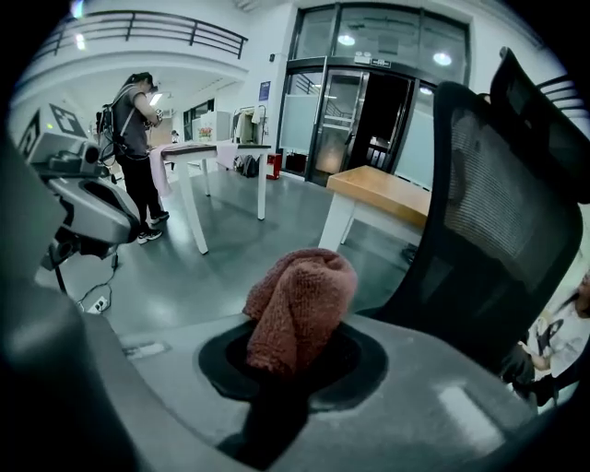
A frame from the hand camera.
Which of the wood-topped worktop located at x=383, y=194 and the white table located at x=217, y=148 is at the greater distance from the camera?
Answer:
For the wood-topped worktop located at x=383, y=194 versus the white table located at x=217, y=148, the deeper object is the white table.
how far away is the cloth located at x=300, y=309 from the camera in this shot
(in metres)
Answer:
The cloth located at x=300, y=309 has a depth from the camera of 0.073 metres.
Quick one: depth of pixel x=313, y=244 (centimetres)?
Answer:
The distance from the camera to pixel x=313, y=244 is 128.1 centimetres.
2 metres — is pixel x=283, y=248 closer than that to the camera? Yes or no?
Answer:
Yes.
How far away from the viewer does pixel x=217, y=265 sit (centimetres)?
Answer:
In camera coordinates, pixel x=217, y=265 has a depth of 92.9 centimetres.
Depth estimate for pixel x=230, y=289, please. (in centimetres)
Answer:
The z-distance from the camera to pixel x=230, y=289 is 80.0 centimetres.
